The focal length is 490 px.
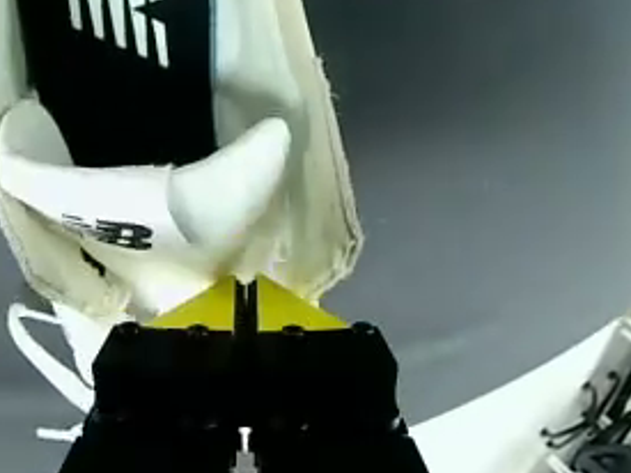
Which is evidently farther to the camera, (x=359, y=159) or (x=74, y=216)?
(x=359, y=159)

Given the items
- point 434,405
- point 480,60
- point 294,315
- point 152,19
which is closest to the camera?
point 294,315

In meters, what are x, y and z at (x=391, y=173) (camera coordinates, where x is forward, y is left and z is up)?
(0.237, -0.037, 0.030)

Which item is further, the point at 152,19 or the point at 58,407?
the point at 58,407

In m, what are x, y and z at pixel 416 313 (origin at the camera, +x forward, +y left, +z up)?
(0.301, -0.063, -0.050)

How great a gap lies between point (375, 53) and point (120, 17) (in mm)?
115

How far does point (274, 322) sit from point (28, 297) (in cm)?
16.0

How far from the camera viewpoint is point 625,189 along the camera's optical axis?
1.138 feet

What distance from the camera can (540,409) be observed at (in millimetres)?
2458

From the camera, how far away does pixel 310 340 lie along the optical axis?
9.1 cm

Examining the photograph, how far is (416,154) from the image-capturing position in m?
0.237

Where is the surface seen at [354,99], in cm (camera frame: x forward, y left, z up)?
(20.8, -1.8, 6.0)

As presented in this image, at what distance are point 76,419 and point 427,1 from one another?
0.295m

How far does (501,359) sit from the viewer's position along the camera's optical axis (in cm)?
38.4

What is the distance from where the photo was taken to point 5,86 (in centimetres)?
9.1

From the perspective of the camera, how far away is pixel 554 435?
2.758 meters

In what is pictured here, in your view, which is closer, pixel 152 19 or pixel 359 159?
pixel 152 19

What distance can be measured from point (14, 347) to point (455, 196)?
0.247 meters

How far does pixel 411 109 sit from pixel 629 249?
0.328 m

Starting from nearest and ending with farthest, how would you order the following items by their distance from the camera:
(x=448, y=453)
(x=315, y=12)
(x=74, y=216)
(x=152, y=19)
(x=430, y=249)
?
1. (x=74, y=216)
2. (x=152, y=19)
3. (x=315, y=12)
4. (x=430, y=249)
5. (x=448, y=453)

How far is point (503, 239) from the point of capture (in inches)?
11.83

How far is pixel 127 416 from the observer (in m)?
0.072

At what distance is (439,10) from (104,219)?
187 millimetres
